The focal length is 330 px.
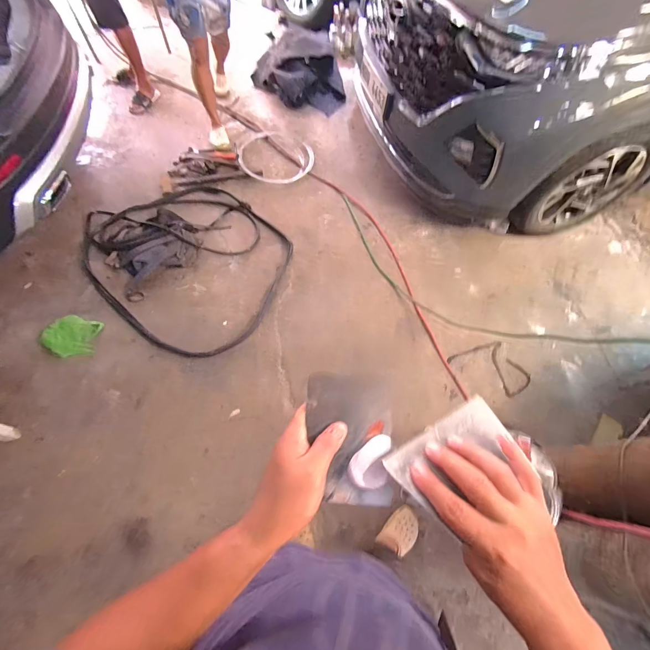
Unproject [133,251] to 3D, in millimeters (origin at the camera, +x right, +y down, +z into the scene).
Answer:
(-1053, -404, 1806)

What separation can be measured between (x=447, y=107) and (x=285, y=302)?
127.1 centimetres

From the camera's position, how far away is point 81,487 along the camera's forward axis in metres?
1.362

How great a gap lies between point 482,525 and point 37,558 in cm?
175.0

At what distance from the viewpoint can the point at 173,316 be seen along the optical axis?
1.737 meters

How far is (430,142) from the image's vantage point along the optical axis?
1785 mm

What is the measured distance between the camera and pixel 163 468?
55.16 inches

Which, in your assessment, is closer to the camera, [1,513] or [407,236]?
[1,513]

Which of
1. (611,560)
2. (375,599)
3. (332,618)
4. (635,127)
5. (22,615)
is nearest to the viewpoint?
(332,618)

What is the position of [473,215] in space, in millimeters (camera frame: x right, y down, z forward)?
(895, -658, 1975)

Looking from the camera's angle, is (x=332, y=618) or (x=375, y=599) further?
(x=375, y=599)

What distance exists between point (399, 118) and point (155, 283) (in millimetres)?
1627

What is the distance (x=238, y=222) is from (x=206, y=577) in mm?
1926

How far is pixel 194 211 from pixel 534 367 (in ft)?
6.692

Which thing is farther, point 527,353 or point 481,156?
point 527,353

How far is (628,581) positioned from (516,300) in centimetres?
127.7

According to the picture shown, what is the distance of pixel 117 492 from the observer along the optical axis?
135.9cm

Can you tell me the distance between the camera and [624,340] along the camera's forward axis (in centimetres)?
176.9

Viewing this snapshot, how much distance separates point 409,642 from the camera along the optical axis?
328 millimetres

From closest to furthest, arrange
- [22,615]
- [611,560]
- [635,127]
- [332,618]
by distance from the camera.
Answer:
[332,618], [611,560], [22,615], [635,127]

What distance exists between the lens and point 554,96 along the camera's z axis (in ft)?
5.027

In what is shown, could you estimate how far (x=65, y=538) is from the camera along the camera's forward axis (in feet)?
4.219

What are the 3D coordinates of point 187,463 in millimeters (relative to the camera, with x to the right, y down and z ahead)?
(-589, 593, 1404)
